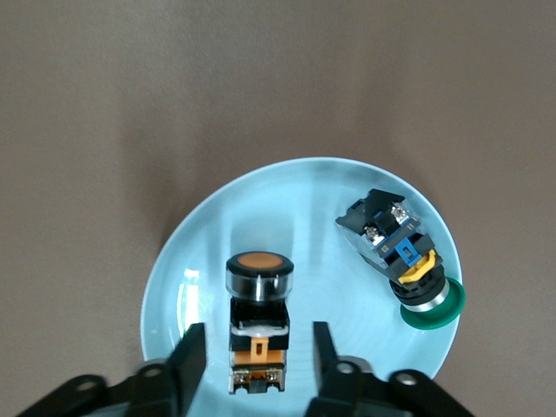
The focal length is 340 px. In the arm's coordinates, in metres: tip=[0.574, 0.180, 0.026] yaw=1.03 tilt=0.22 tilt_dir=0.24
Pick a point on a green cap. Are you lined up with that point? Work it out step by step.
Green cap: pixel (435, 313)
Spot straight below the gripper: (259, 339)
Error right in the image ≈ 0.098 m
Error up in the image ≈ 0.000 m
Image right, in the arm's axes = (cos(yaw), sin(yaw)) = (cos(1.03), sin(1.03)) = (0.515, 0.857)
Image up, in the arm's axes = (-sin(yaw), cos(yaw)) = (-0.857, 0.515)
Move = error right × image right + error up × image up = 0.098 × (0.515, 0.857) + 0.000 × (-0.857, 0.515) = (0.050, 0.084) m
New position = tip + move = (0.574, 0.180) + (0.050, 0.084) = (0.624, 0.264) m
Distance to move = √(0.050² + 0.084²) = 0.098 m
Lined up (within 0.02 m)? 0.098 ≥ 0.02, so no
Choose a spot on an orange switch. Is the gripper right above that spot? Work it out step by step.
Orange switch: pixel (259, 300)
Spot straight below the gripper: (259, 339)
Error right in the image ≈ 0.001 m
Error up in the image ≈ 0.020 m
Image right, in the arm's axes = (cos(yaw), sin(yaw)) = (cos(1.03), sin(1.03)) = (0.515, 0.857)
Image up, in the arm's axes = (-sin(yaw), cos(yaw)) = (-0.857, 0.515)
Move = error right × image right + error up × image up = 0.001 × (0.515, 0.857) + 0.020 × (-0.857, 0.515) = (-0.017, 0.011) m
New position = tip + move = (0.574, 0.180) + (-0.017, 0.011) = (0.557, 0.191) m
Distance to move = √((-0.017)² + 0.011²) = 0.02025 m
Lined up (within 0.02 m)? 0.02025 ≥ 0.02, so no
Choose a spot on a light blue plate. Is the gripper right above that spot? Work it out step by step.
Light blue plate: pixel (304, 200)
Spot straight below the gripper: (259, 339)
Error right in the image ≈ 0.031 m
Error up in the image ≈ 0.062 m
Image right, in the arm's axes = (cos(yaw), sin(yaw)) = (cos(1.03), sin(1.03)) = (0.515, 0.857)
Image up, in the arm's axes = (-sin(yaw), cos(yaw)) = (-0.857, 0.515)
Move = error right × image right + error up × image up = 0.031 × (0.515, 0.857) + 0.062 × (-0.857, 0.515) = (-0.037, 0.058) m
New position = tip + move = (0.574, 0.180) + (-0.037, 0.058) = (0.537, 0.238) m
Distance to move = √((-0.037)² + 0.058²) = 0.069 m
Lined up (within 0.02 m)? 0.069 ≥ 0.02, so no
